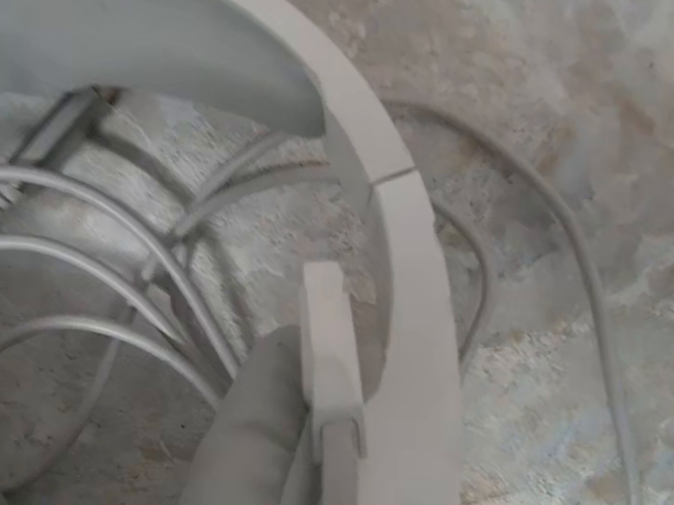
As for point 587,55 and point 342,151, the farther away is point 587,55.
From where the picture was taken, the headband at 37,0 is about five inches away.
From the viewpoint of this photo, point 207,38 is six inches away.
